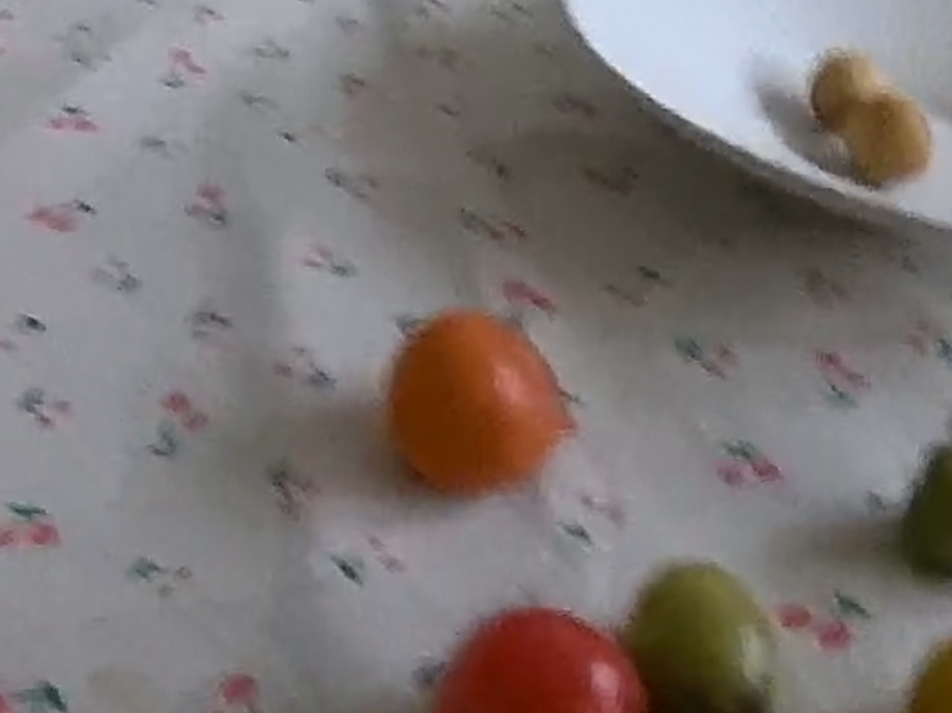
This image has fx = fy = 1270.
- Using pixel coordinates with the origin at the top-left corner, does the orange mandarin at <475, 402> have a smaller x value than the green round fruit at <703, 656>?
a. yes
b. no
- a. yes
- Which side edge of the frame is the green round fruit at <703, 656> closest to: right or left?
a. left
b. right
- b. right
- If the image is read out row by row starting from the top, is the green round fruit at <703, 656> reached before the orange mandarin at <475, 402>?
a. yes
b. no
- b. no
